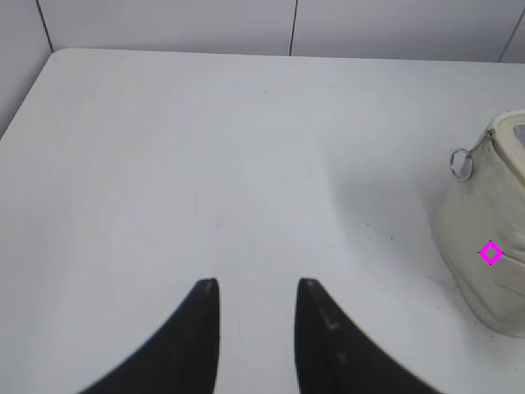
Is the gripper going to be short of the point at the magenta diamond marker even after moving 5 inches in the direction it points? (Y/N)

Y

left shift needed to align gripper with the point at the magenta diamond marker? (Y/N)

N

